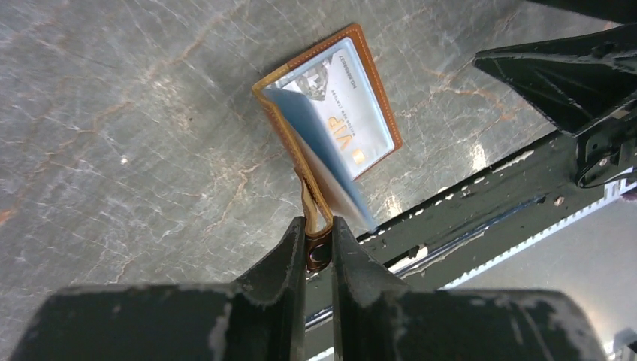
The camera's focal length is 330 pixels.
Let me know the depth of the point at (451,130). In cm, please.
around 28.1 cm
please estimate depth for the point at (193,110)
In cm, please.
around 21.9 cm
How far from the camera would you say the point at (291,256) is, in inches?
around 3.7 in
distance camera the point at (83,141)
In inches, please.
around 8.3 in
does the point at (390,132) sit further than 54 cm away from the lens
no
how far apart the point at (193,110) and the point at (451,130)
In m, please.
around 0.208 m
